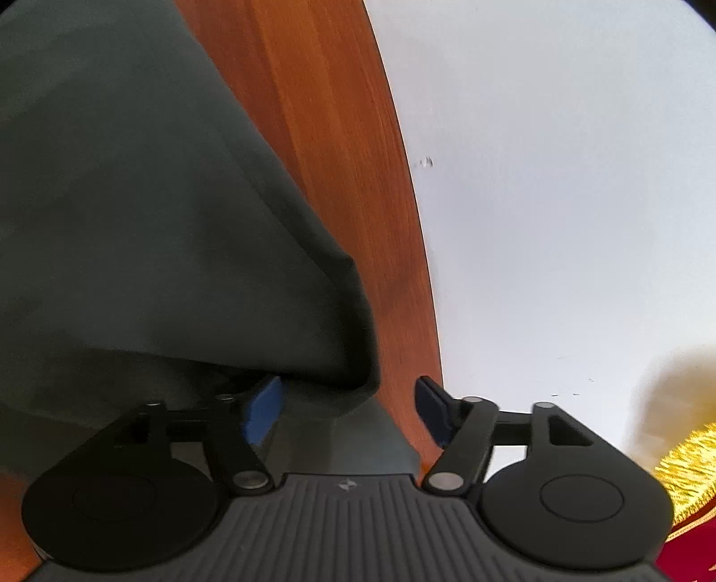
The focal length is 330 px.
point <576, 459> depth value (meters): 0.050
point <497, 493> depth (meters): 0.046
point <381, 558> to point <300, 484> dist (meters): 0.021
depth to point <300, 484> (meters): 0.052
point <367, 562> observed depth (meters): 0.036
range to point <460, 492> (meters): 0.049
